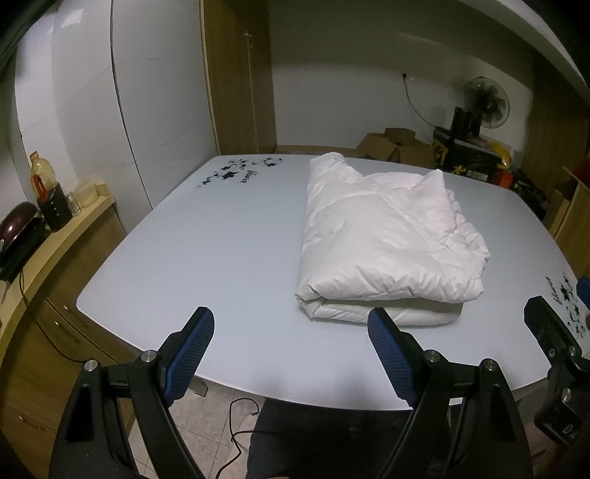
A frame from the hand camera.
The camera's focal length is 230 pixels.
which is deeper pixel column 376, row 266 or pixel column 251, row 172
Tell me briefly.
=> Probably pixel column 251, row 172.
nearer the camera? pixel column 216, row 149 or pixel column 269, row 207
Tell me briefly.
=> I'd say pixel column 269, row 207.
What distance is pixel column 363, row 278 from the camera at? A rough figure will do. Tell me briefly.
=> Depth: 22 centimeters.
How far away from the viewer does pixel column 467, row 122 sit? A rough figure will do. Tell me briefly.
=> Somewhere near 111 centimeters.
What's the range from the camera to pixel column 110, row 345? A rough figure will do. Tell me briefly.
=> The camera is 54 centimeters from pixel column 110, row 345.
